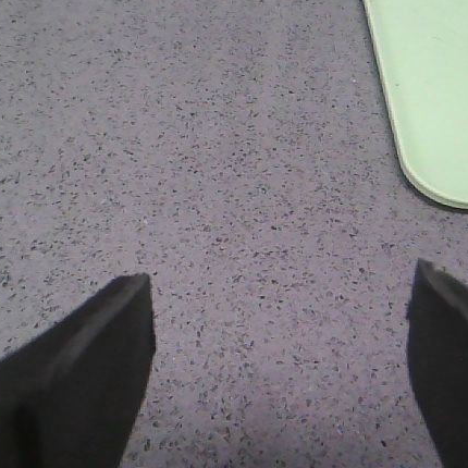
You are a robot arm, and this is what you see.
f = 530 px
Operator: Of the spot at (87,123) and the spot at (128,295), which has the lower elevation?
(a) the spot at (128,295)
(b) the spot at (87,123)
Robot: (b)
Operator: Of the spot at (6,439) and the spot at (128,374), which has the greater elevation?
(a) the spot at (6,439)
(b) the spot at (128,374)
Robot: (a)
